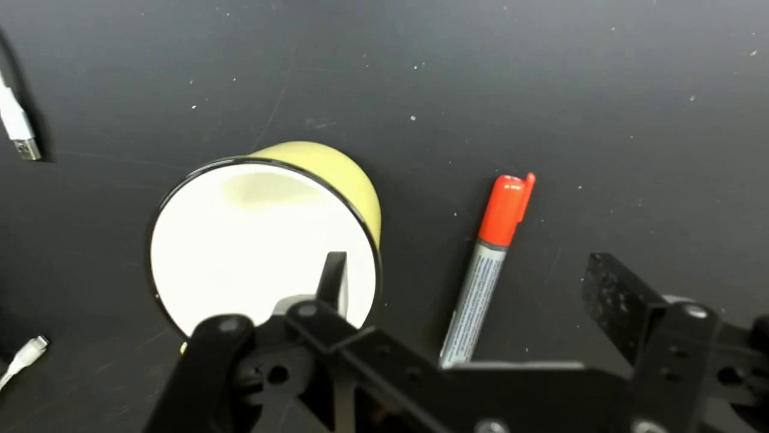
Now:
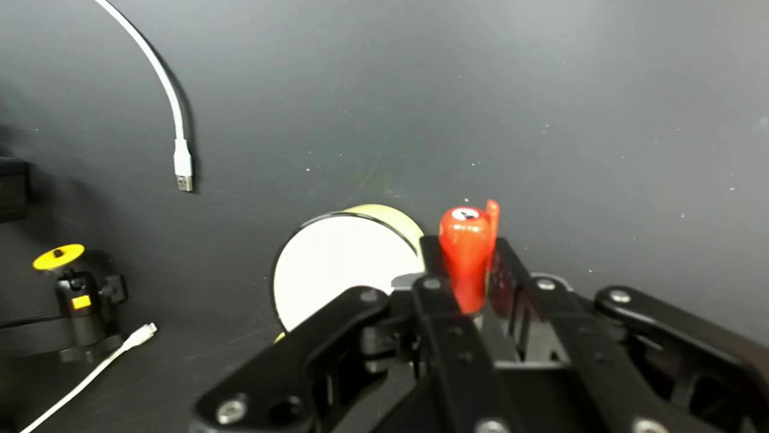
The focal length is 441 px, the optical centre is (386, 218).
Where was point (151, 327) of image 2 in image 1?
[40, 341]
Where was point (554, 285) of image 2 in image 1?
on the gripper
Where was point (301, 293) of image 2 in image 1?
[195, 285]
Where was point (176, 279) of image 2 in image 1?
[56, 277]
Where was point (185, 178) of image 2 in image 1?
[25, 142]
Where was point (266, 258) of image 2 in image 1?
hidden
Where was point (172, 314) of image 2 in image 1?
[63, 320]
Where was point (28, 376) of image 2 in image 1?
out of view
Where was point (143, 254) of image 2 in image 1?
[1, 252]
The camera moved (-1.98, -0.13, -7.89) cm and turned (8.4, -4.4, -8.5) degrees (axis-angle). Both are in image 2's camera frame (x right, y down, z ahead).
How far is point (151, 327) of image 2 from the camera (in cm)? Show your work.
In image 1: (40, 341)
Lens distortion: small
With the camera's turn undone = (40, 341) rotated by (-8.4, 4.4, 8.5) degrees = (60, 354)
Disparity in x = 60 - 151 = -91 px
Pixels from centre = 60 - 386 = -326 px
Depth = (focal length * move right - pixels from centre * move ahead) / disparity = (441 * (-1.98) - (-326) * (-7.89)) / (-91) = (-873.18 - 2572.14) / (-91) = -3445.32 / (-91) = 37.9 cm
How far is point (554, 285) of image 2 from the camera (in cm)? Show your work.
In image 1: it moves with the camera, so can't triangulate
Depth by eye: about 12.8 cm
